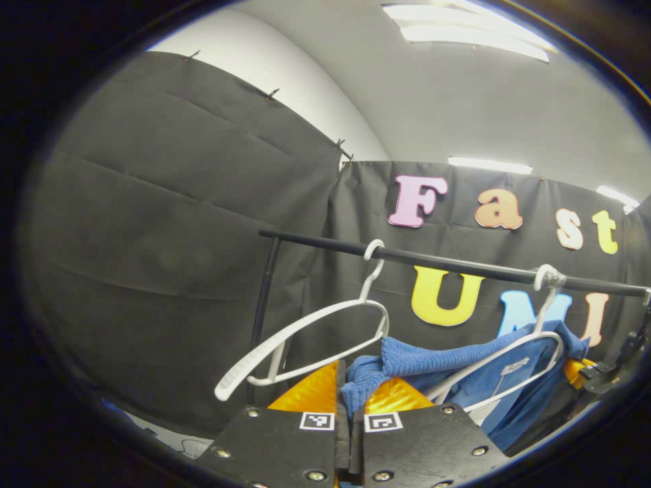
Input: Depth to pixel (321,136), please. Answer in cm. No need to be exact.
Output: The camera is separated from pixel (321,136) by 124 cm.
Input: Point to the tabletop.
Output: I can't see the tabletop here.
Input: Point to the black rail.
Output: (459,266)
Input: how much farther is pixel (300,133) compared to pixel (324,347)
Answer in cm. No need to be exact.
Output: The depth gap between pixel (324,347) and the farther pixel (300,133) is 21 cm.
